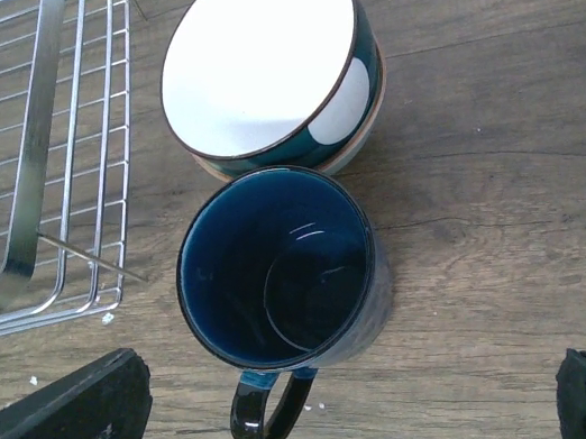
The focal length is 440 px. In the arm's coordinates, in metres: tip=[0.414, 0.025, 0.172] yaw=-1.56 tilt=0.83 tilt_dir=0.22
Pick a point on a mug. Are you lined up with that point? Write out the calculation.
Mug: pixel (281, 268)
Where the gripper would land, going straight down: (414, 384)
Error right in the image ≈ -0.075 m
Error up in the image ≈ 0.065 m
Image right, in the arm's axes = (cos(yaw), sin(yaw)) = (cos(-1.56), sin(-1.56)) = (0.011, -1.000)
Image up, in the arm's axes = (-sin(yaw), cos(yaw)) = (1.000, 0.011)
Move = error right · image right + error up · image up = -0.075 · (0.011, -1.000) + 0.065 · (1.000, 0.011) = (0.064, 0.076) m
Target = tip + move = (0.414, 0.025) + (0.064, 0.076) = (0.478, 0.101) m
Length of the move = √(0.064² + 0.076²) = 0.099 m
Lined up (within 0.02 m)? 0.099 ≥ 0.02, so no
